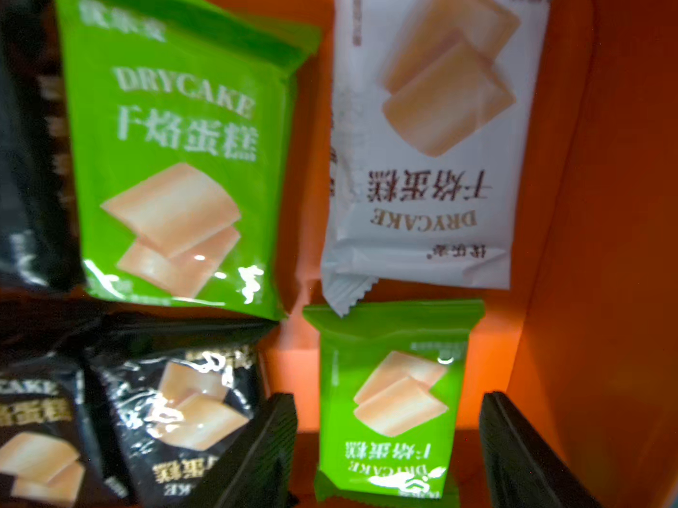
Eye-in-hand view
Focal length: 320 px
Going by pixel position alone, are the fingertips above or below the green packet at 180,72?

In the photo, the fingertips are below the green packet at 180,72.

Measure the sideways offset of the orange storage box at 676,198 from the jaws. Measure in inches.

Roughly 2.1 inches right for the orange storage box at 676,198.

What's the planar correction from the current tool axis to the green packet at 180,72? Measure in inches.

The sideways and vertical offset from the gripper's axis to the green packet at 180,72 is 1.9 inches left and 3.4 inches up.

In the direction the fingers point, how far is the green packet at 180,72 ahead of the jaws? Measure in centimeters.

Approx. 1.5 centimeters.

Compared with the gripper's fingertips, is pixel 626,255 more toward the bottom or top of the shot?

Pixel 626,255 is closer to the top edge than the gripper's fingertips.

